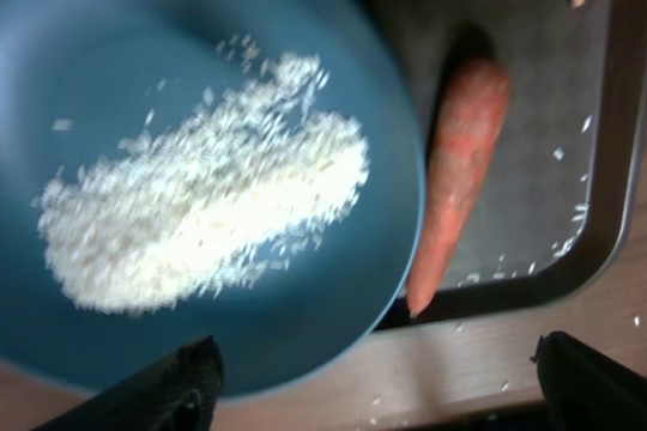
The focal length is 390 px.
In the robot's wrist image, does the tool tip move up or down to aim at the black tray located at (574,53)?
up

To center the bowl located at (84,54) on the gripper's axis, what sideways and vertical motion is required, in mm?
left 113, up 63

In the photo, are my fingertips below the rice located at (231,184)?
yes

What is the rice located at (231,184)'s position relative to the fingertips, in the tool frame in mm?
left 64, up 9, forward 90

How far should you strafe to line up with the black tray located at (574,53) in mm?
right 85

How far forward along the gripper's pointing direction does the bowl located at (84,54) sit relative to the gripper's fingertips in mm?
91

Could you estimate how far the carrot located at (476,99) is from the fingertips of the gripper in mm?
101

